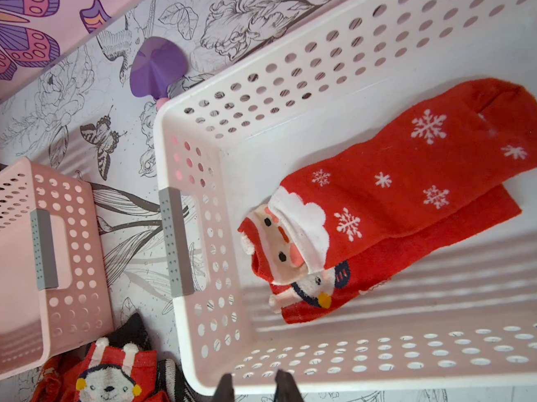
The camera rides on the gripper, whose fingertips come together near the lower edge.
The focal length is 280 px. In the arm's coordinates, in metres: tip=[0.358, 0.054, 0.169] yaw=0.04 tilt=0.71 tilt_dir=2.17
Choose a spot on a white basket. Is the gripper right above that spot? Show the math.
White basket: at (531, 304)
Going straight down, the gripper lands at: (332, 318)
Gap right in the picture ~ 0.130 m
Gap up in the picture ~ 0.018 m
Picture right, in the arm's axes = (cos(yaw), sin(yaw)) = (cos(0.04), sin(0.04)) = (0.999, 0.040)
Picture up, in the arm's axes = (-sin(yaw), cos(yaw)) = (-0.040, 0.999)
Move = gap right * picture right + gap up * picture up = 0.130 * (0.999, 0.040) + 0.018 * (-0.040, 0.999) = (0.129, 0.023) m
Target = tip + move = (0.358, 0.054) + (0.129, 0.023) = (0.487, 0.077) m
Length of the move = sqrt(0.129**2 + 0.023**2) = 0.131 m
Lined up (within 0.02 m)? 0.131 >= 0.02, so no
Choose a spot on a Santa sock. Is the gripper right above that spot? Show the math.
Santa sock: at (476, 135)
Going straight down, the gripper lands at: (332, 318)
Gap right in the picture ~ 0.100 m
Gap up in the picture ~ 0.118 m
Picture right, in the arm's axes = (cos(yaw), sin(yaw)) = (cos(0.04), sin(0.04)) = (0.999, 0.040)
Picture up, in the arm's axes = (-sin(yaw), cos(yaw)) = (-0.040, 0.999)
Move = gap right * picture right + gap up * picture up = 0.100 * (0.999, 0.040) + 0.118 * (-0.040, 0.999) = (0.095, 0.122) m
Target = tip + move = (0.358, 0.054) + (0.095, 0.122) = (0.453, 0.176) m
Length of the move = sqrt(0.095**2 + 0.122**2) = 0.155 m
Lined up (within 0.02 m)? 0.155 >= 0.02, so no
